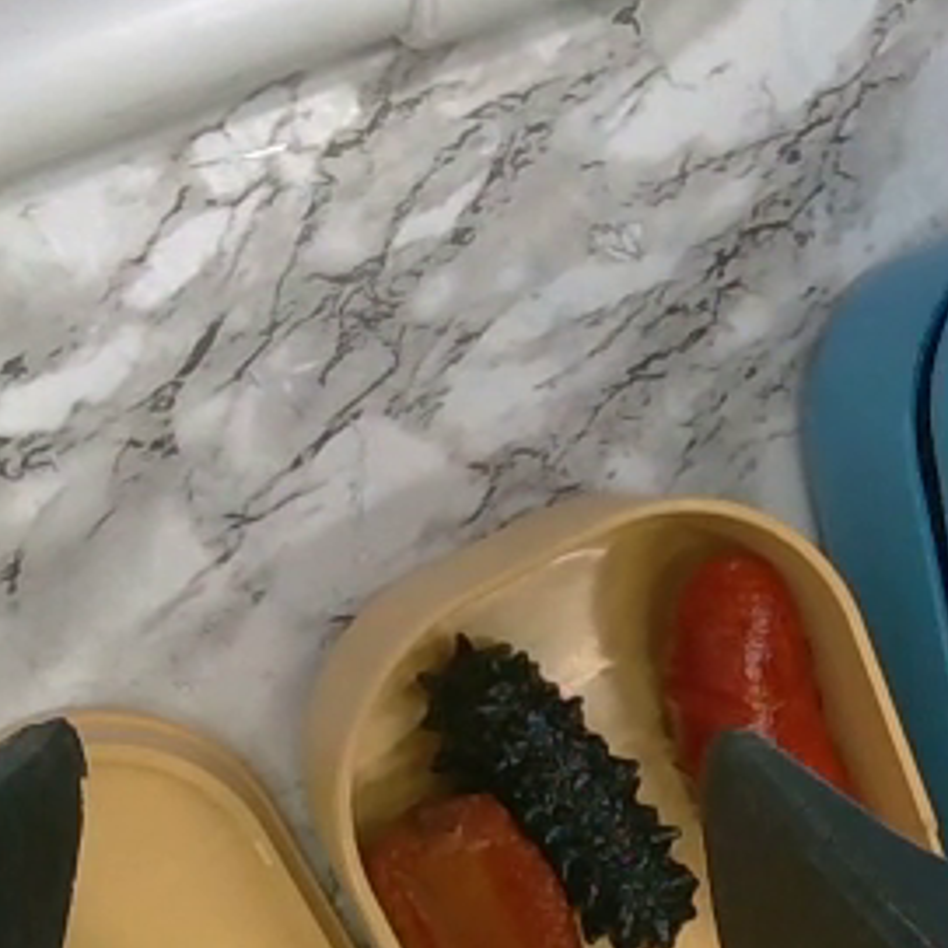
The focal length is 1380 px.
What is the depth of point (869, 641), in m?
0.273
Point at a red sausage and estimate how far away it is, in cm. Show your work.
Pixel: (739, 666)
Opposite edges: (670, 707), (814, 664)
Span in the image = sqrt((814 - 670)**2 + (707 - 664)**2) = 150 px
Physical span ~ 2.8 cm
Distance = focal length * physical span / span in the image = 1380 * 2.8 / 150 = 25.8 cm
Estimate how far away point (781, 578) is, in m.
0.251
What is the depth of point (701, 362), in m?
0.279
